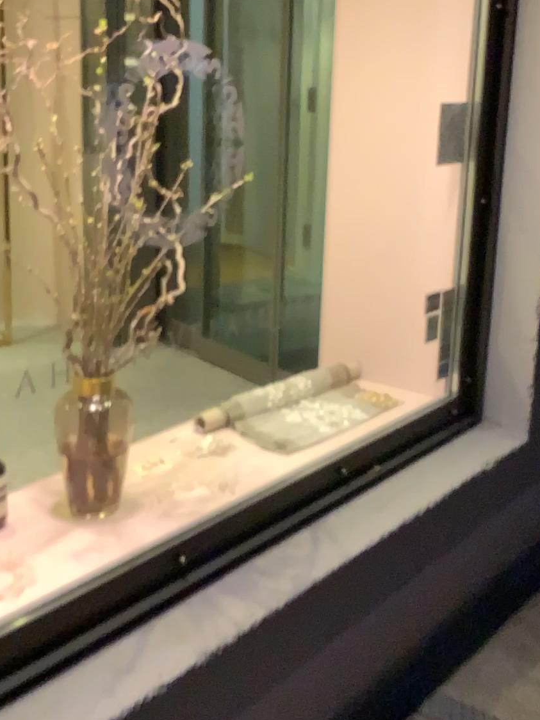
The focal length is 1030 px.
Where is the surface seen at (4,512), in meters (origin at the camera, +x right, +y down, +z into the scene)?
(-0.52, 0.30, 2.08)

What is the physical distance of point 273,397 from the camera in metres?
2.66

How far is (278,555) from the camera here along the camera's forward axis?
79.3 inches

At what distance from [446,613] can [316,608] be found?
610 mm

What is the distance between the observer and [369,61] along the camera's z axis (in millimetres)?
2682

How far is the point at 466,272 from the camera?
274 cm

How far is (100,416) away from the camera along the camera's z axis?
6.59 ft

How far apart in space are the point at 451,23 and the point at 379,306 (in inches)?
30.8

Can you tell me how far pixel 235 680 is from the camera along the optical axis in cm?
184

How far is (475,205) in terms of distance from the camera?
106 inches

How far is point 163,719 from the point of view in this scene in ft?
5.54

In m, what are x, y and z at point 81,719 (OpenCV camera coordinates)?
(-0.27, 0.52, 1.53)

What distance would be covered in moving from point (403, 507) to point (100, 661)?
0.83 m

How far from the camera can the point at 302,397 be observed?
8.78ft

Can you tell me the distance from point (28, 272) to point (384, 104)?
2.66 m

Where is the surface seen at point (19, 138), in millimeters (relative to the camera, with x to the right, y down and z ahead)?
(-535, -473, 2173)
